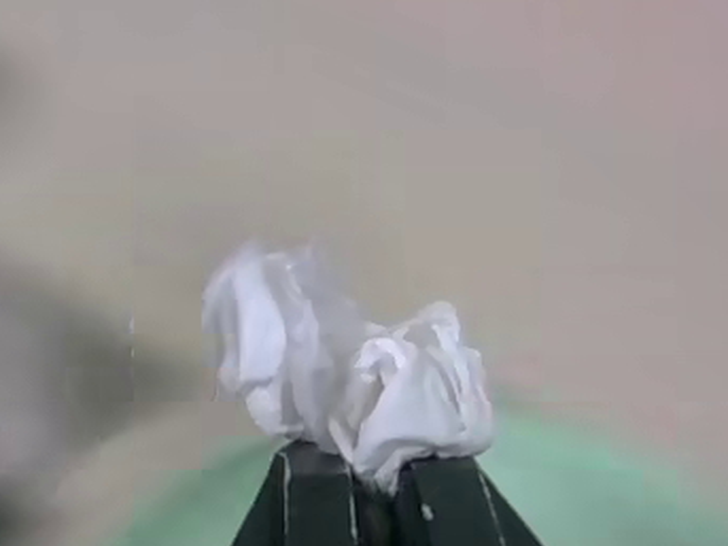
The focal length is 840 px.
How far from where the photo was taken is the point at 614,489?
0.231 meters

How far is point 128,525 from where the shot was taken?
205mm

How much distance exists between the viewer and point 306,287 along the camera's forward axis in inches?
4.12

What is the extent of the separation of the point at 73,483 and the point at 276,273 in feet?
0.448

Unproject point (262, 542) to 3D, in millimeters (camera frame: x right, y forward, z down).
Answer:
(-9, 74, 25)

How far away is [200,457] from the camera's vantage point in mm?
221

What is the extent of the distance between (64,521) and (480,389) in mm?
148

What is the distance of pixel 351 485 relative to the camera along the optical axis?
8.1 centimetres

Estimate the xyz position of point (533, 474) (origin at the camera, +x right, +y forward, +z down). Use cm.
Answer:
(4.6, 23.1, 5.5)

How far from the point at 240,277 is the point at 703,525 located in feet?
0.570

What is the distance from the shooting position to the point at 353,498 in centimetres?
8.0

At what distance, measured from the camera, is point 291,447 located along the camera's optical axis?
87 millimetres

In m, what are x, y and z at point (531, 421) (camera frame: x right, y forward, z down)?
(0.048, 0.246, 0.043)

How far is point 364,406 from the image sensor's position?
89 millimetres

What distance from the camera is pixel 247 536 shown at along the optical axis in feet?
0.245
